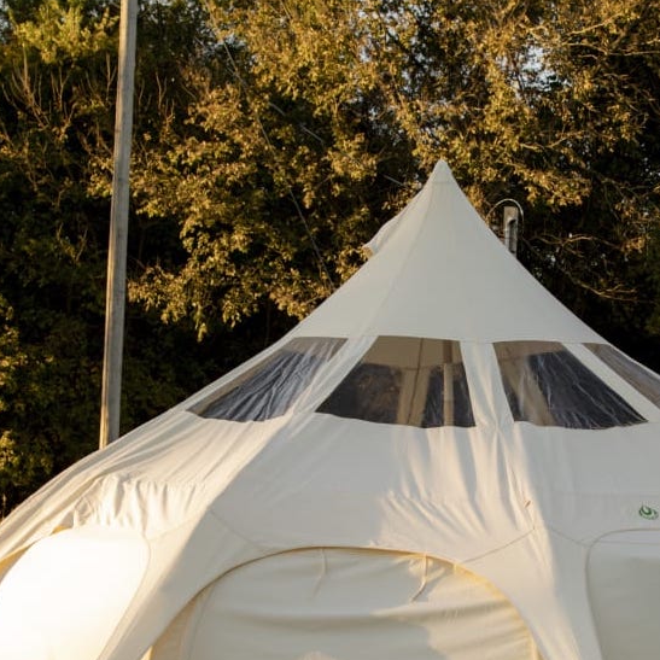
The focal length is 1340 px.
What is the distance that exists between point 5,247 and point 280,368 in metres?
11.6

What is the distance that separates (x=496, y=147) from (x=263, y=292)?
3338 mm

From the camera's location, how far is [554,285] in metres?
16.2

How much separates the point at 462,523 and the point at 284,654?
33.7 inches

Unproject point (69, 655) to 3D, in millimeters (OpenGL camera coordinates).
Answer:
(-1052, -1319, -5461)

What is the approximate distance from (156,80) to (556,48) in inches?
219

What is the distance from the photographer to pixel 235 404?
6.38 meters

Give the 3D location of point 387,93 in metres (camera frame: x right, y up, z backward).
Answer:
(0.68, 2.75, -15.69)

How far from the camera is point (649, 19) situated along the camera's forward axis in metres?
15.2

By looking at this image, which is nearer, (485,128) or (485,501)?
(485,501)

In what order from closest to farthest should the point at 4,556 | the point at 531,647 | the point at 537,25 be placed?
the point at 531,647, the point at 4,556, the point at 537,25

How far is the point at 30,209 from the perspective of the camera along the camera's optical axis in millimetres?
17472

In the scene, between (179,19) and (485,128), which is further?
(179,19)

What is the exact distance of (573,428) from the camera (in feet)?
19.1

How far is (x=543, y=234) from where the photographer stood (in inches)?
614

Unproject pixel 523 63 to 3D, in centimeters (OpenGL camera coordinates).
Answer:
(220, 304, -1527)

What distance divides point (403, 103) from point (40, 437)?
19.8ft

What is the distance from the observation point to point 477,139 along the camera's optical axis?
49.6 feet

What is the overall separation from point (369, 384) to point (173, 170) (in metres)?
10.7

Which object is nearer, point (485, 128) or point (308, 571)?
point (308, 571)

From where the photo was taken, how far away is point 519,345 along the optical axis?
6.16 m

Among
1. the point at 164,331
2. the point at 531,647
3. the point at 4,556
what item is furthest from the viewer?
the point at 164,331

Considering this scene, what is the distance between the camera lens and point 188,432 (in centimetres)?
634
